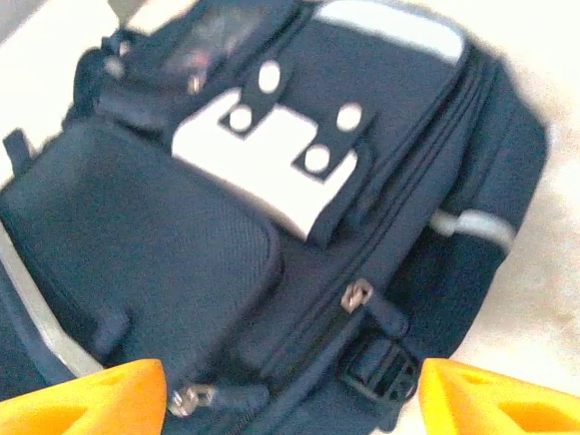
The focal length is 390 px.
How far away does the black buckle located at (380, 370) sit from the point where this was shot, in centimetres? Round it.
20 centimetres.
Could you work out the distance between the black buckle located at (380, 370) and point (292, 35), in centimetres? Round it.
23 centimetres.
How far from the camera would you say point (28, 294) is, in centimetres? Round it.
20 centimetres.
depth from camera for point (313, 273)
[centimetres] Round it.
20 centimetres.
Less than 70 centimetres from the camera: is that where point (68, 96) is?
Yes.
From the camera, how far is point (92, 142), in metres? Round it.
0.27 metres.
